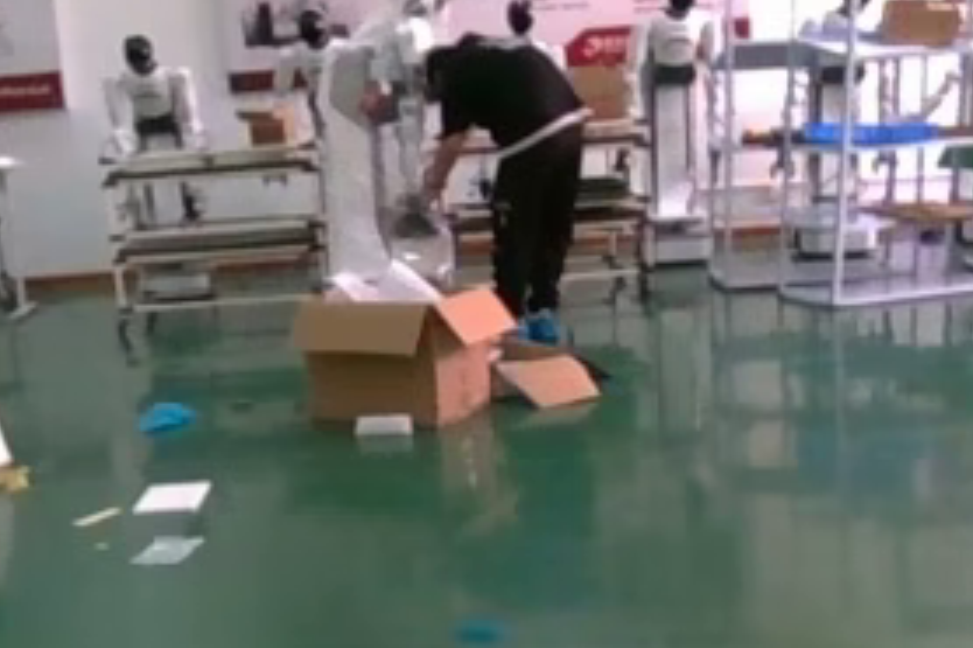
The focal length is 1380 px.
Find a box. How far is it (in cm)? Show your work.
Pixel: (379, 355)
Edges: (306, 362), (488, 358)
Apparent size = √((488 - 306)² + (362 - 358)²) = 182 px
Physical size ≈ 62.6 cm
Depth = focal length × physical size / apparent size = 1380 × 62.6 / 182 = 474.7 cm
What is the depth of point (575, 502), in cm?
389.1
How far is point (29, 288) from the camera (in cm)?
670.3
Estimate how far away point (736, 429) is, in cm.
450.1
